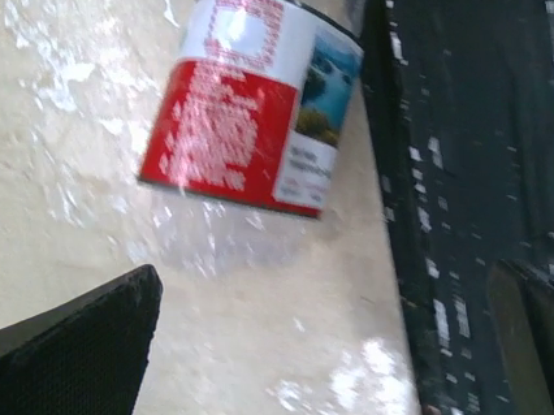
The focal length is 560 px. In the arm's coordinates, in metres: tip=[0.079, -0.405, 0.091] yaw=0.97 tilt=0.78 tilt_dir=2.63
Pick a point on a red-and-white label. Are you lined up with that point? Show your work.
Red-and-white label: at (264, 74)
Spot straight below the gripper: (361, 225)
Error right in the picture ≈ -0.024 m
Error up in the picture ≈ 0.054 m
Picture right, in the arm's axes = (cos(yaw), sin(yaw)) = (cos(0.97), sin(0.97)) = (0.565, 0.825)
Picture up, in the arm's axes = (-sin(yaw), cos(yaw)) = (-0.825, 0.565)
Move = error right * picture right + error up * picture up = -0.024 * (0.565, 0.825) + 0.054 * (-0.825, 0.565) = (-0.058, 0.011) m
Target = tip + move = (0.079, -0.405) + (-0.058, 0.011) = (0.021, -0.394) m
Distance to move = sqrt((-0.058)^2 + 0.011^2) = 0.059 m
Lined up (within 0.02 m)? 0.059 >= 0.02, so no
